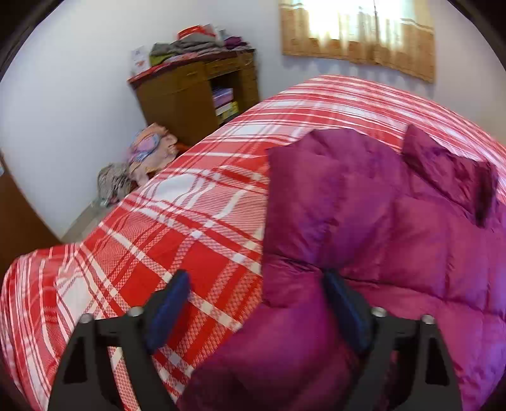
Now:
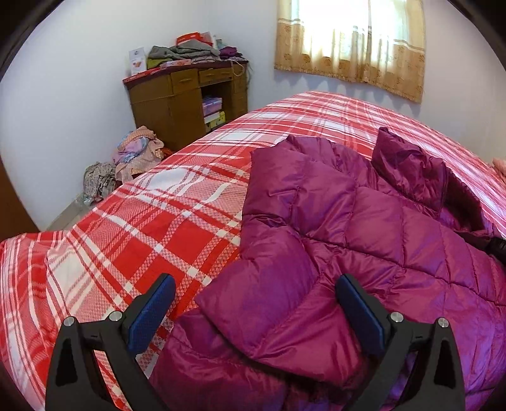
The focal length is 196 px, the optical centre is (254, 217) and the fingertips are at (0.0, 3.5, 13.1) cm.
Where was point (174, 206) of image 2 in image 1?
[183, 223]
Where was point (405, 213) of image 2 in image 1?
[451, 228]
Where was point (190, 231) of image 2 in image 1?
[201, 256]
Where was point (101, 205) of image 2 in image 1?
[107, 219]
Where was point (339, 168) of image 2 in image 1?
[372, 168]
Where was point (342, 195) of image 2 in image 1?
[382, 213]
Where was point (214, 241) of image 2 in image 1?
[229, 268]
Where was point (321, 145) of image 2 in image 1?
[351, 140]
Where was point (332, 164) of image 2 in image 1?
[366, 165]
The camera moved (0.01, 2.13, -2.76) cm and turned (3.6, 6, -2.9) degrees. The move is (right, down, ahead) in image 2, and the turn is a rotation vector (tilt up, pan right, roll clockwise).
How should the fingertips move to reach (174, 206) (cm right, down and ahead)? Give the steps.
Match in image 1: (183, 223)
Lens distortion: small
With the camera's turn undone = (183, 223) rotated by (-3.6, -6, 2.9) degrees = (158, 232)
Shift in y = 232 − 206 = 26 px
Pixels from centre = 232 − 217 = 15 px
Depth = (focal length × move down − pixels from centre × move ahead) ÷ shift = (196 × 2.13 − 15 × (-2.76)) ÷ 26 = (417.48 − (-41.4)) ÷ 26 = 458.88 ÷ 26 = 17.6 cm
Right of the camera ≈ -7.6 cm
Down from the camera ≈ -1.1 cm
From the fingertips = (right, down, depth) − fingertips = (-7.6, -1.1, 17.6) − (0.0, 3.5, 13.1) = (-7.6, -4.6, 4.5) cm
Is that point where the fingertips would close? no
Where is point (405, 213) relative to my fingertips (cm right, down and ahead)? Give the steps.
Match in image 1: (451, 228)
Lens distortion: too large to triangulate
Depth ≈ 13.6 cm
Right of the camera ≈ 13.5 cm
Down from the camera ≈ -0.4 cm
From the fingertips = (right, down, depth) − fingertips = (13.5, -0.4, 13.6) − (0.0, 3.5, 13.1) = (13.5, -3.9, 0.5) cm
Is that point where the fingertips would close? no
